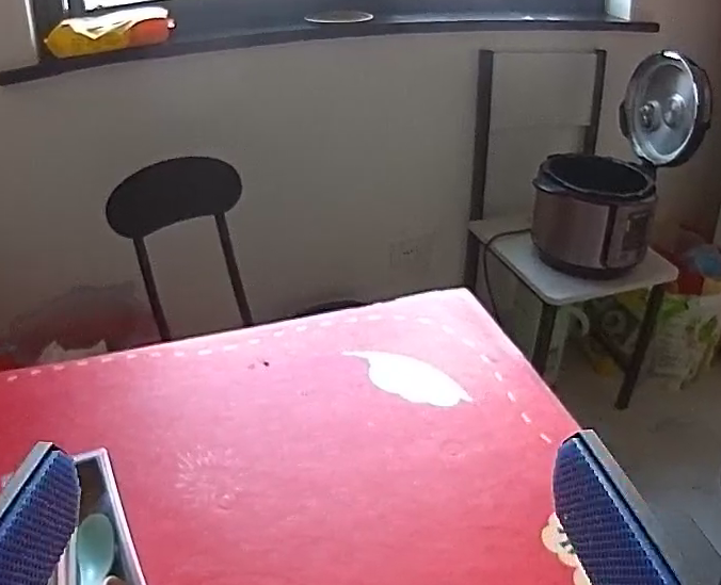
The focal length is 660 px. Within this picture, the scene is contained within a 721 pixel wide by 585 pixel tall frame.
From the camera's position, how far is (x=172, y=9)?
1.273 m

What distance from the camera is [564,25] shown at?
1437 mm

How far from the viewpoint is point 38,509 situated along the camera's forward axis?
3.81 inches

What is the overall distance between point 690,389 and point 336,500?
153.3 centimetres

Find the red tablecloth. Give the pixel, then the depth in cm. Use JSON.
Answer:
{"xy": [375, 530], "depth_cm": 50.7}

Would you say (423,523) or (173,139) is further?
(173,139)

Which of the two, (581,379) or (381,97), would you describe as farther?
(581,379)

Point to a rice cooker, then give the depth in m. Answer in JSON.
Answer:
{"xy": [592, 215], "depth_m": 1.294}

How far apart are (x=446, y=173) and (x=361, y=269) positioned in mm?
313

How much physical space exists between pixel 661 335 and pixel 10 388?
1563mm

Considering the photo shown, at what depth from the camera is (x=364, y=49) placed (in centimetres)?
133.1

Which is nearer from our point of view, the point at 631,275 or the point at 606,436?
the point at 631,275

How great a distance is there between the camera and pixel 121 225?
1069mm

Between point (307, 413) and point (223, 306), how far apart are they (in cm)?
94.8

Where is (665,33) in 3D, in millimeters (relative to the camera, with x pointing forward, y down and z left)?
(1554, -690, -837)

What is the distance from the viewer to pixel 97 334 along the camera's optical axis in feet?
4.451

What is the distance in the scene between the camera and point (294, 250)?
5.007ft

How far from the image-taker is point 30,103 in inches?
45.34

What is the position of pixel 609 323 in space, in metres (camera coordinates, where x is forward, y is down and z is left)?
(1.725, 0.086, -0.686)
